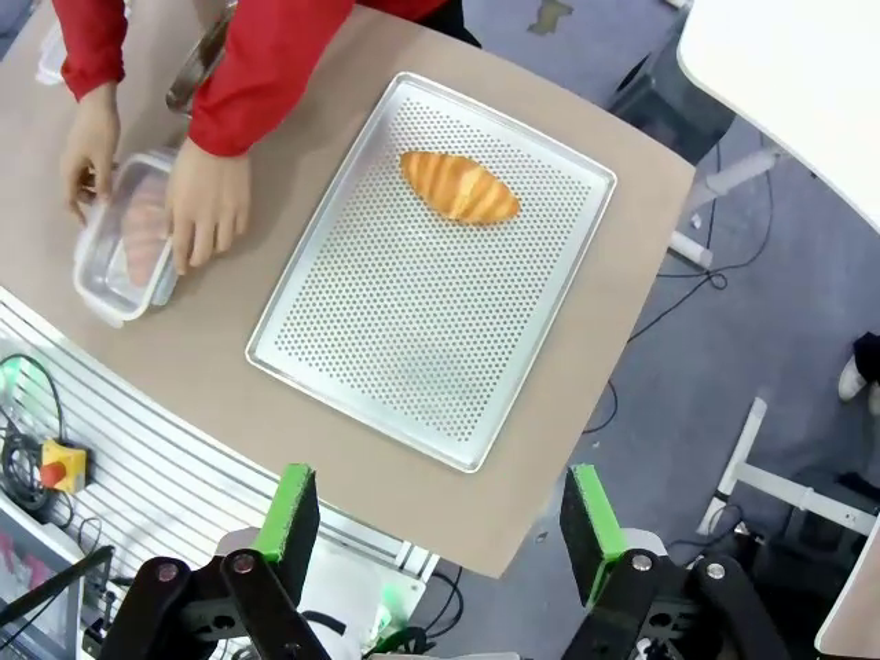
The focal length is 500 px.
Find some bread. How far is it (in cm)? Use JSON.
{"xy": [145, 239], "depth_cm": 53.3}
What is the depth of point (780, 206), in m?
1.523
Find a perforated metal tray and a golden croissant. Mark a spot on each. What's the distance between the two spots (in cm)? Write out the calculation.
Perforated metal tray: pixel (407, 316), depth ≈ 57.5 cm
Golden croissant: pixel (454, 184), depth ≈ 53.1 cm
Offset across the image ≈ 15.3 cm
Depth offset = 57.5 - 53.1 = 4.4 cm
Total distance = √(offset across the image² + depth offset²) = √(15.3² + 4.4²) = 15.9 cm
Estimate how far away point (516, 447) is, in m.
0.579
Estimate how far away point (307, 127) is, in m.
0.575
